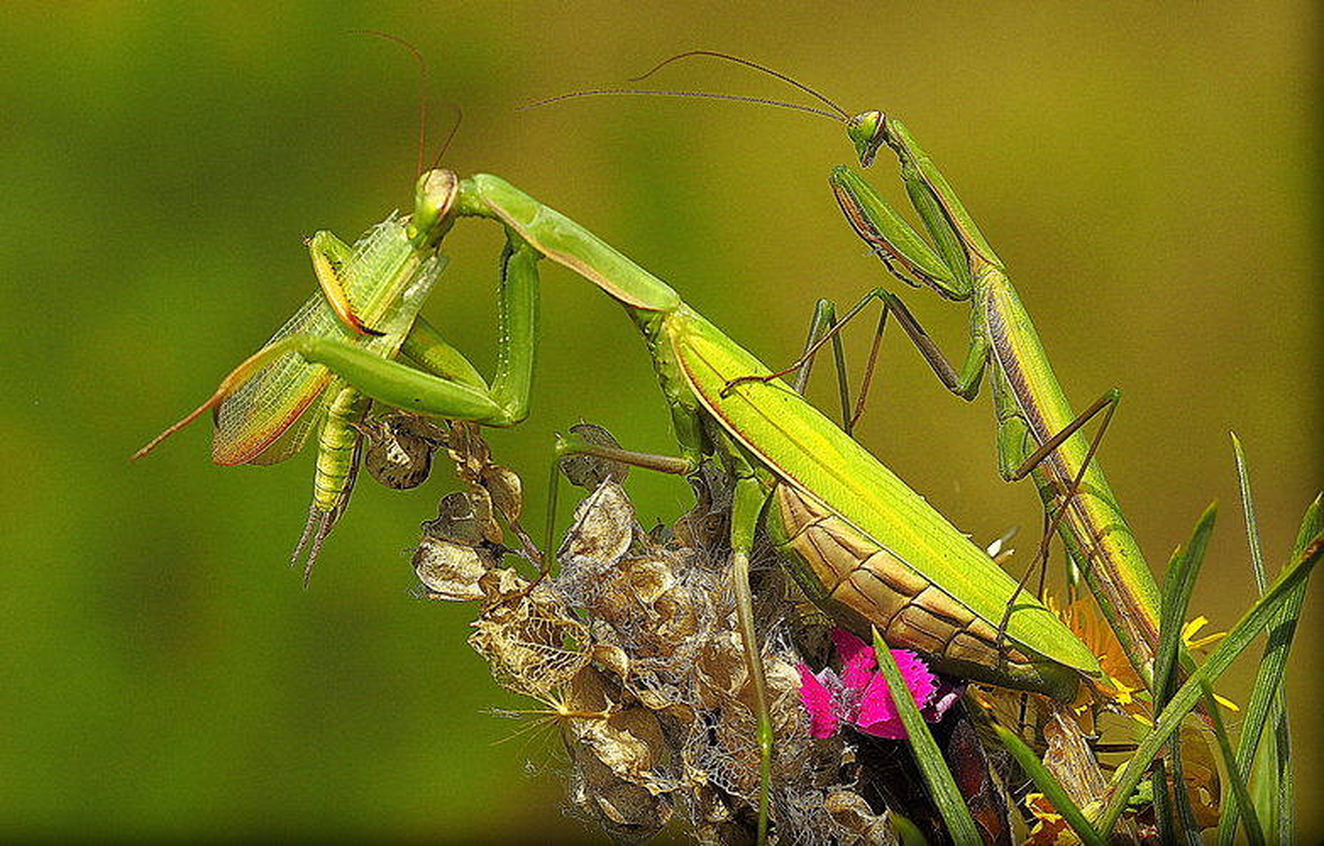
**Question:** Next: the green praying mantis near (711, 413) or pixel (517, 643), which is closer to the camera?
**Answer:** Pixel (517, 643).

**Question:** Estimate the real-world distance between pixel (517, 643) and the green praying mantis near (711, 413).
**Answer:** Approx. 3cm.

**Question:** I want to know how far pixel (696, 709) is from the camera.
**Answer:** Approx. 8cm.

**Question:** Tell me how far into the scene pixel (667, 669) sits, measured from the camera.
**Answer:** Approx. 8cm.

**Question:** How much distance separates the camera from pixel (610, 571)?
**Answer:** Approx. 8cm.

**Question:** Give an estimate of the distance between pixel (696, 709) and pixel (610, 571).
**Answer:** Approx. 1cm.

